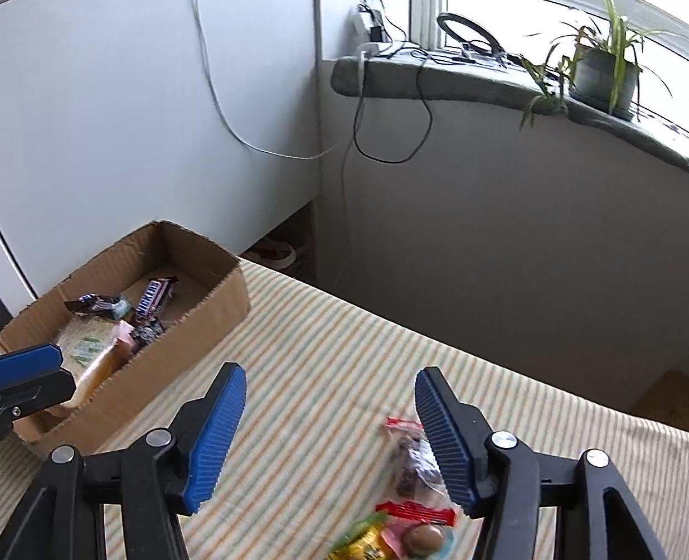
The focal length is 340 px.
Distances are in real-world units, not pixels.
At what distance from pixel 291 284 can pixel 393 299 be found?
508mm

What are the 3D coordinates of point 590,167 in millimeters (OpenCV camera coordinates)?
(410, -186, 442)

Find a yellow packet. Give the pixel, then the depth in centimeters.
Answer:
(362, 552), 16.7 centimeters

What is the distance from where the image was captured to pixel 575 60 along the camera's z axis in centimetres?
36.1

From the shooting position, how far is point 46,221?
11.03 inches

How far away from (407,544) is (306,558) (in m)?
0.067

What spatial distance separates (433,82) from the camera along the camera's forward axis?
0.518 m

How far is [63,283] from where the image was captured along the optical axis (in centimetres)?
28.3

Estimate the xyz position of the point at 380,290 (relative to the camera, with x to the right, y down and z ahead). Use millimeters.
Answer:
(89, 27, 851)

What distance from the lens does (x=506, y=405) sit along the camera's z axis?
0.258 metres

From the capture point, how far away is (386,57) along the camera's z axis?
0.560 metres

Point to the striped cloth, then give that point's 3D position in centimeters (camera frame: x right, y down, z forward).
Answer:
(315, 356), at (-2.6, 6.7, 30.0)

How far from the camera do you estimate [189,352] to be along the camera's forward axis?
0.901 ft

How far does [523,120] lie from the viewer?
0.465m

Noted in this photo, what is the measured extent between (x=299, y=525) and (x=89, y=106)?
45.9 cm

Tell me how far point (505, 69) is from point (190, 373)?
1.006 m

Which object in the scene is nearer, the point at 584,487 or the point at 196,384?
the point at 584,487

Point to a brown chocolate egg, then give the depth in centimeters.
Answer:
(425, 538), 17.0 centimeters

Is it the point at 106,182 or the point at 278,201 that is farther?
the point at 278,201

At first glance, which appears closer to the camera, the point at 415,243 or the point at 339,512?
the point at 339,512
